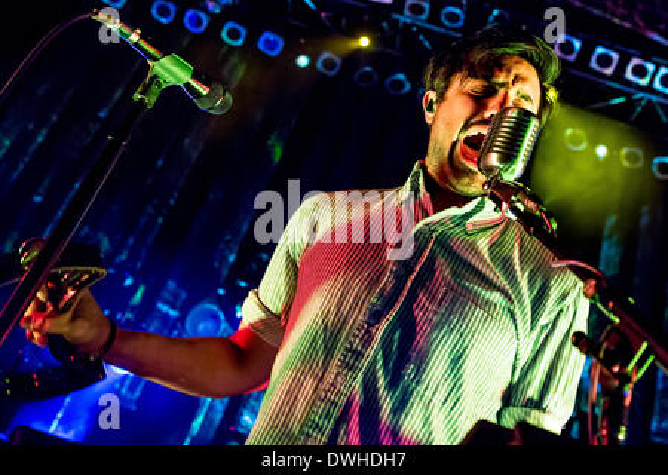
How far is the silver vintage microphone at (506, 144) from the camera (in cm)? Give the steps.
Edge pixels: (518, 107), (491, 178)
Real size across the line of sight: about 20.8 cm
Apparent size = sqrt((518 - 491)^2 + (178 - 107)^2) = 76 px
Focal length: about 490 px
Depth = focal length * real size / apparent size = 490 * 20.8 / 76 = 134.1 cm
